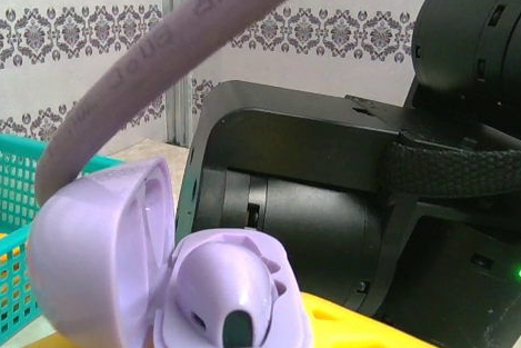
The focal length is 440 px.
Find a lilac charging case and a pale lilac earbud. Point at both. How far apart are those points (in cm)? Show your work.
Lilac charging case: pixel (118, 291), depth ≈ 5.2 cm
Pale lilac earbud: pixel (227, 292), depth ≈ 5.1 cm
Difference across the image ≈ 1.3 cm
Depth difference = 5.2 - 5.1 = 0.1 cm
Total distance = sqrt(difference across the image^2 + depth difference^2) = sqrt(1.3^2 + 0.1^2) = 1.3 cm
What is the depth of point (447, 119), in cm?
14.9
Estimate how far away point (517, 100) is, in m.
0.111
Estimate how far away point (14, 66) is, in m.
0.556
